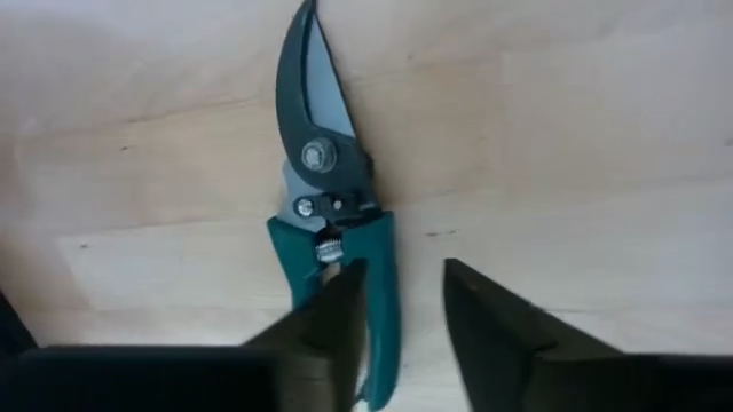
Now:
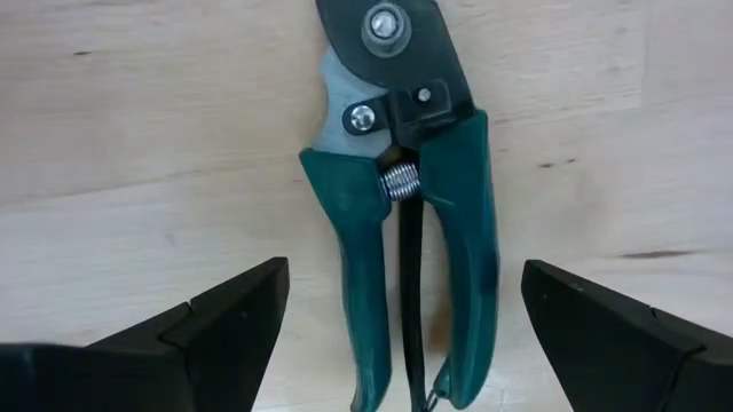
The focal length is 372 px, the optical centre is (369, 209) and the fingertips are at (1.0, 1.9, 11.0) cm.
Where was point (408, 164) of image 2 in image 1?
[336, 240]
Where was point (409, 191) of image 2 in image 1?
[334, 258]
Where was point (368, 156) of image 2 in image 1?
[310, 230]
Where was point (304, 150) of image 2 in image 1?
[270, 219]
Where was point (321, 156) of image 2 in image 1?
[280, 224]
